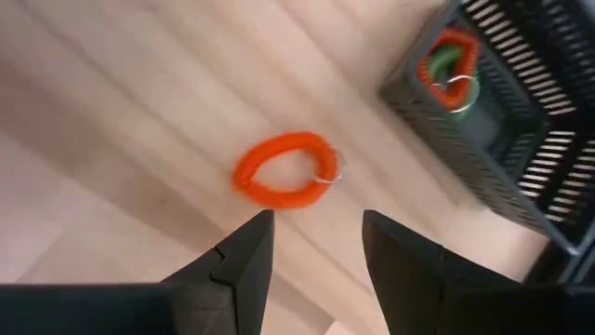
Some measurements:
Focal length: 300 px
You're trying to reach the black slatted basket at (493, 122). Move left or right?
Right

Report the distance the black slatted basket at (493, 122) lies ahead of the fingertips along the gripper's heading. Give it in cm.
~12.2cm

